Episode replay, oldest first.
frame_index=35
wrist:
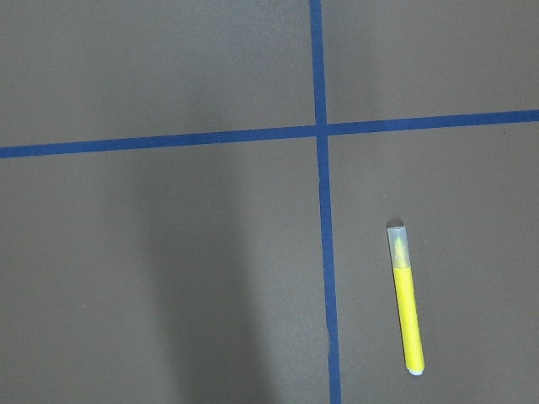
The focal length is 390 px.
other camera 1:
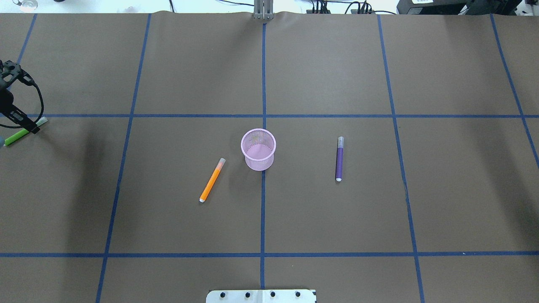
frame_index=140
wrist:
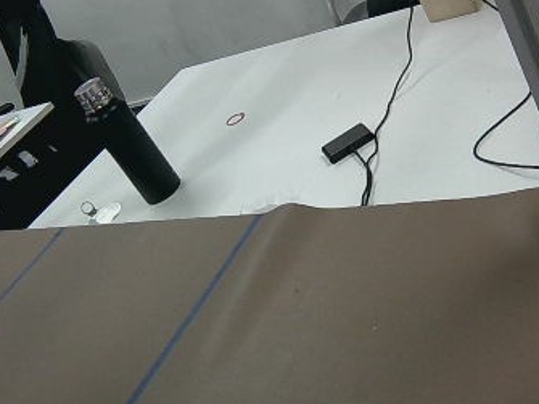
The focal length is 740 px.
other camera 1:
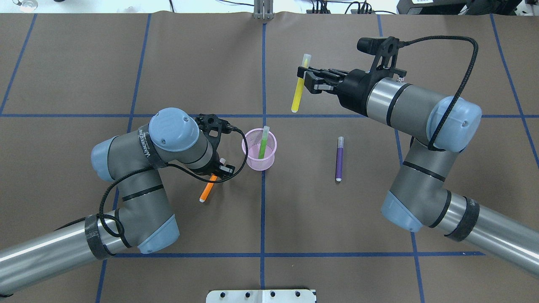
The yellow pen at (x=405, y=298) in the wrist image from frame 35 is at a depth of 34.5 cm.
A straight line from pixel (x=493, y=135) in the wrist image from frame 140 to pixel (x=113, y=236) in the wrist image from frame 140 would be 51.4 cm long.
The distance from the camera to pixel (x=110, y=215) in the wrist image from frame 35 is 36.2 cm.
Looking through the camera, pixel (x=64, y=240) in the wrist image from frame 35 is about 36.5 cm away.
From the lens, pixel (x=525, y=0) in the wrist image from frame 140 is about 48.2 cm away.
